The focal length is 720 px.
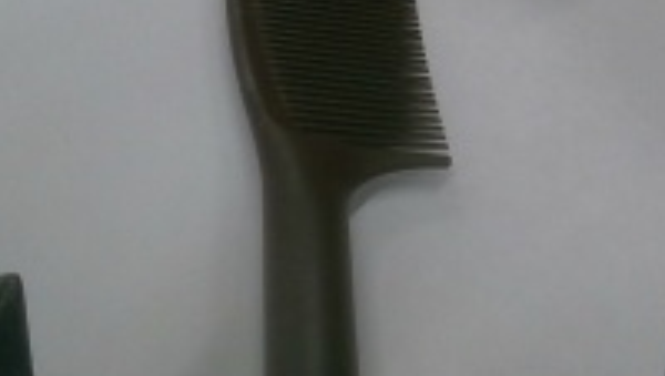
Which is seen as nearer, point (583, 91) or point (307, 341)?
point (307, 341)

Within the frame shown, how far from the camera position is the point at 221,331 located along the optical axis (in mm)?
153

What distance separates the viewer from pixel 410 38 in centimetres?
19.8

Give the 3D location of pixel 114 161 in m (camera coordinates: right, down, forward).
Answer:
(-0.052, -0.006, 0.169)

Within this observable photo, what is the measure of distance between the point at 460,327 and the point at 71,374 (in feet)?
0.280

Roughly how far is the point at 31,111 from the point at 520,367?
129 millimetres

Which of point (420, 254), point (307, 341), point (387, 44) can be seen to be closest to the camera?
point (307, 341)

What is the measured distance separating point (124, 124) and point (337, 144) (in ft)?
0.171

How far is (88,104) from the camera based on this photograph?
0.576ft

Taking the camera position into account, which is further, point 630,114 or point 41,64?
point 630,114

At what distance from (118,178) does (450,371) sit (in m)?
0.088

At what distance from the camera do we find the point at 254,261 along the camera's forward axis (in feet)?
0.533

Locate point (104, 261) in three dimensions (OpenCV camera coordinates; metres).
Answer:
(-0.051, 0.016, 0.157)

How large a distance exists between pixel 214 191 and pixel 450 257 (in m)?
0.058

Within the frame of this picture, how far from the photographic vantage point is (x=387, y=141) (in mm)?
174

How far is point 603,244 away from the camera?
0.589ft

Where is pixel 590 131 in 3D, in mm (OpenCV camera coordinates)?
(66, -14, 196)

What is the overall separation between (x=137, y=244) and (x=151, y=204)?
0.034 ft

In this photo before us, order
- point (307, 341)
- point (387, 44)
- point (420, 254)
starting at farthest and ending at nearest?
point (387, 44) → point (420, 254) → point (307, 341)

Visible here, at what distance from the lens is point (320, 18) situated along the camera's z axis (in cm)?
19.3

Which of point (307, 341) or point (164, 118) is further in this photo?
point (164, 118)

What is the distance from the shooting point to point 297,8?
0.192 meters

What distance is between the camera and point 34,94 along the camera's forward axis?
17.5cm
